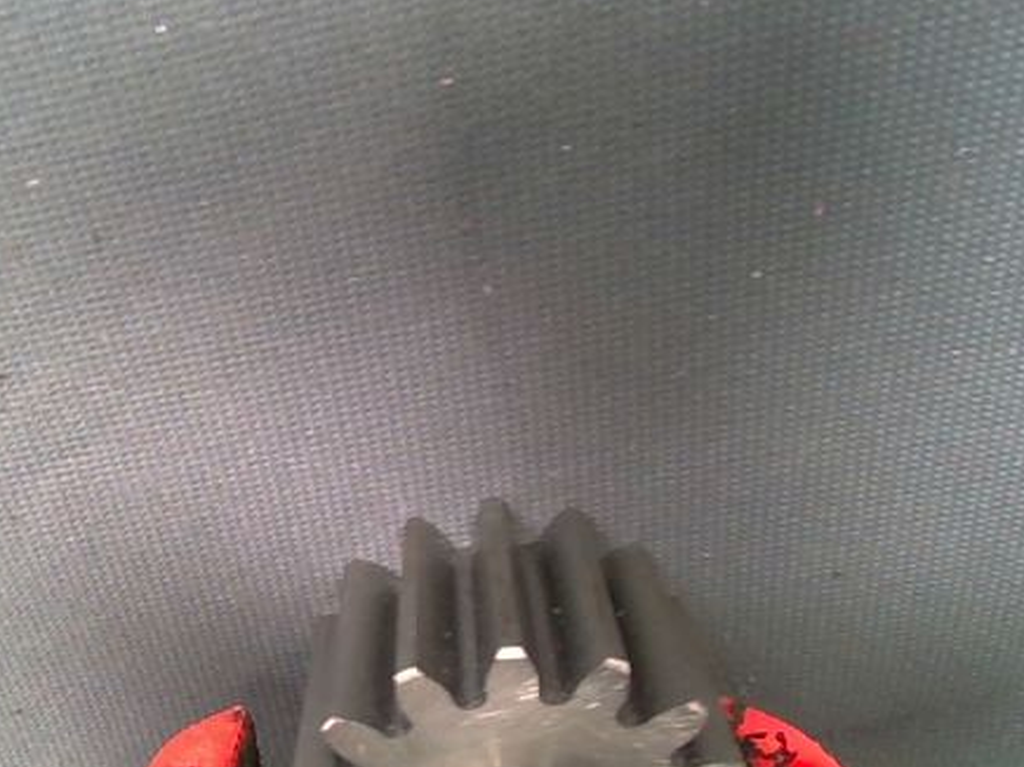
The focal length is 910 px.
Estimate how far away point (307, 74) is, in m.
0.076
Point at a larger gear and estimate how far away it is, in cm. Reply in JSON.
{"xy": [516, 756], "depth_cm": 7.7}
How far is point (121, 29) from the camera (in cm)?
7.3
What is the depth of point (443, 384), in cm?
9.1
